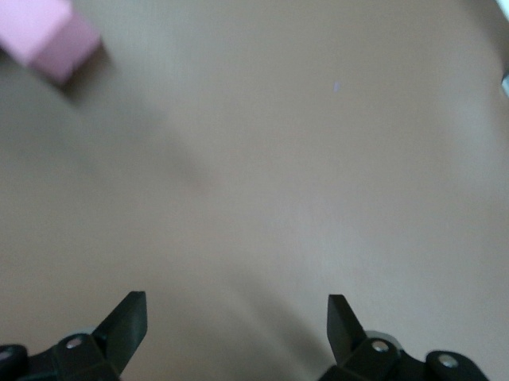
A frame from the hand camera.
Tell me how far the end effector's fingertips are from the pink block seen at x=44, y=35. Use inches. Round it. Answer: 11 inches.
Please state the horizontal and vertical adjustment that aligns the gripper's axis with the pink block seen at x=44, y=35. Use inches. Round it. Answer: 7 inches to the left, 7 inches up.
